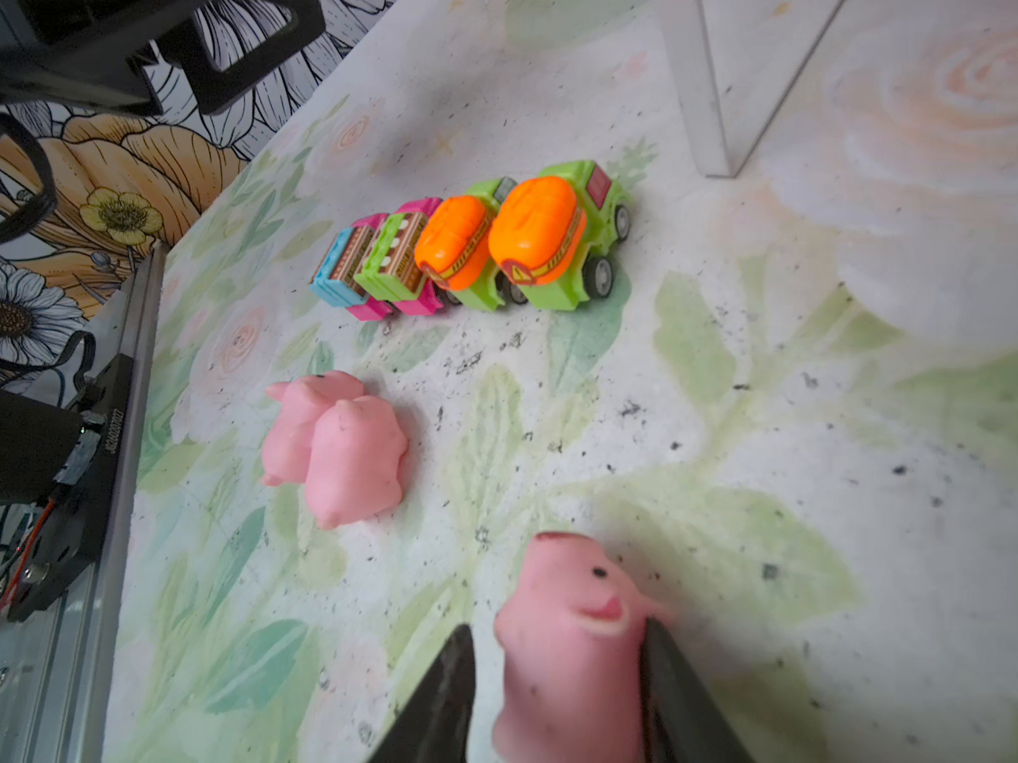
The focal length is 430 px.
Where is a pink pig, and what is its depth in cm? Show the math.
Pixel: (579, 681)
Opposite edges: (498, 638), (638, 669)
Apparent size = √((638 − 498)² + (669 − 638)²) = 143 px
True size ≈ 2.8 cm
Depth = focal length × true size / apparent size = 430 × 2.8 / 143 = 8.4 cm
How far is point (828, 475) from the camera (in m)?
0.096
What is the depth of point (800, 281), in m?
0.117
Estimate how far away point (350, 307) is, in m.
0.194
